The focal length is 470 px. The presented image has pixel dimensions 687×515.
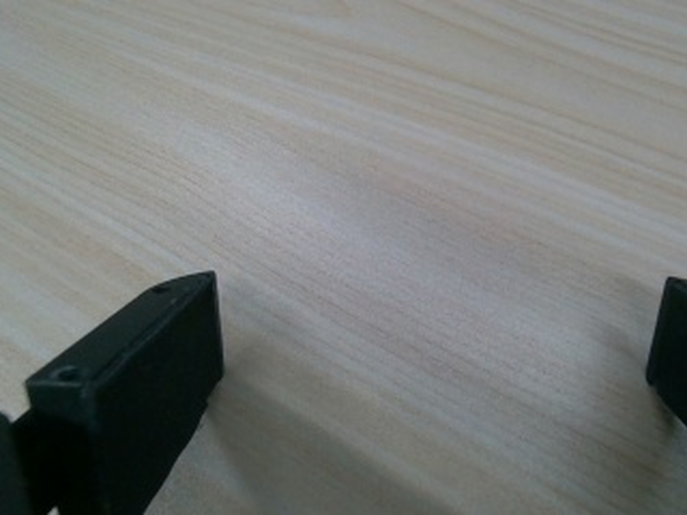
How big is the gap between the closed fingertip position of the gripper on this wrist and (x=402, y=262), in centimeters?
0.7

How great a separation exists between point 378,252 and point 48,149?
0.097m

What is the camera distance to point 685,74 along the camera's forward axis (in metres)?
0.132

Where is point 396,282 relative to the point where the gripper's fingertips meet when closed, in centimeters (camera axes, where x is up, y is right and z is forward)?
(0.1, -0.7, -0.2)

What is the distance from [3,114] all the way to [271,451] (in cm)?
12.5

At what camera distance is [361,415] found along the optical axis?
0.316 ft

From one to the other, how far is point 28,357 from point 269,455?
58mm

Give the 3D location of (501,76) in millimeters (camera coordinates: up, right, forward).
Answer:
(55, 48, 137)

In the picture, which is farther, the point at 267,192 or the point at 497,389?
the point at 267,192

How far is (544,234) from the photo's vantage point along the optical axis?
4.38 inches

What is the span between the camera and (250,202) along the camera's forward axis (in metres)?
0.122

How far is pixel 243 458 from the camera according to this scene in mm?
95

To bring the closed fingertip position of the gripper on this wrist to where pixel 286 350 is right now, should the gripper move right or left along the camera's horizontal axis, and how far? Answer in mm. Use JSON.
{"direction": "left", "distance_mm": 32}

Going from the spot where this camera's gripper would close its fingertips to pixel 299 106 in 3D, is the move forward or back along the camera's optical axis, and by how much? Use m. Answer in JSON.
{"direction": "forward", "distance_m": 0.026}

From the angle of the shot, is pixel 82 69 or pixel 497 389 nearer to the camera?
pixel 497 389

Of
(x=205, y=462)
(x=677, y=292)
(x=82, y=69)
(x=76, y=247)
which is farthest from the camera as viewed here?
(x=82, y=69)

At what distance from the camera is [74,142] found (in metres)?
0.136

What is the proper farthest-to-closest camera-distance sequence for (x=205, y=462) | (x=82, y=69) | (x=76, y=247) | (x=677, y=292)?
(x=82, y=69) → (x=76, y=247) → (x=205, y=462) → (x=677, y=292)

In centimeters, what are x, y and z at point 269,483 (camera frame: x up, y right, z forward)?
(-4.4, -1.4, 9.2)

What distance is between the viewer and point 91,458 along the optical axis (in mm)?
54

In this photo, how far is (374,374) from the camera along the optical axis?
3.93 inches

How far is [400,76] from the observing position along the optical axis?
0.140m

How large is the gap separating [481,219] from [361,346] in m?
0.044

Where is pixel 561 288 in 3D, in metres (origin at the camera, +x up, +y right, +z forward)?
(-0.007, 0.051, 0.105)

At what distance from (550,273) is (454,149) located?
0.141 feet
